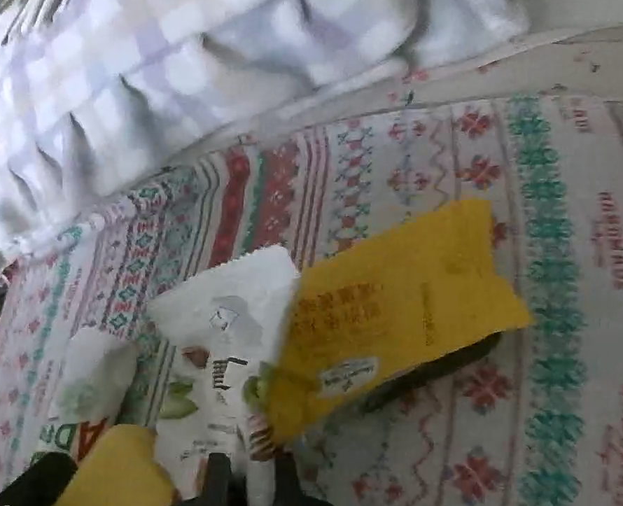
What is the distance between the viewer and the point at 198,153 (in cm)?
23.3

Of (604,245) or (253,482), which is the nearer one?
(253,482)

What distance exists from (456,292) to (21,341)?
31.4cm

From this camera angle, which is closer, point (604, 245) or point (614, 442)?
point (614, 442)

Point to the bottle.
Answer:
(95, 383)

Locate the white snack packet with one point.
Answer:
(228, 341)

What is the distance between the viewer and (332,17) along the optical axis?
16.3 cm

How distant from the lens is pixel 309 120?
21.7 centimetres

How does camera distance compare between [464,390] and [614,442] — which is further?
[464,390]

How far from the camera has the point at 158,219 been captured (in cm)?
25.0

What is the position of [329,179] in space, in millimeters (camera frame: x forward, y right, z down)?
(199, 9, -34)

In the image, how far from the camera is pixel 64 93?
203 mm

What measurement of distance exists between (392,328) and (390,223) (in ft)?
0.165

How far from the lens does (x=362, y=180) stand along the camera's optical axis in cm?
18.9

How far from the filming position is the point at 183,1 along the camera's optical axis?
161 mm

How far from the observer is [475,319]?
12.2 cm

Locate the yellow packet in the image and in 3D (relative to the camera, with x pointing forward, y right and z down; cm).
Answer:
[396, 320], at (13.8, 2.8, 2.1)

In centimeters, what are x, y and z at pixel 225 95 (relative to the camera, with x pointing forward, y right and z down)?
(18.6, -3.6, -7.3)

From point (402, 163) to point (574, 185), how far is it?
0.073m

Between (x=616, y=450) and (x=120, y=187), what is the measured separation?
24.8cm
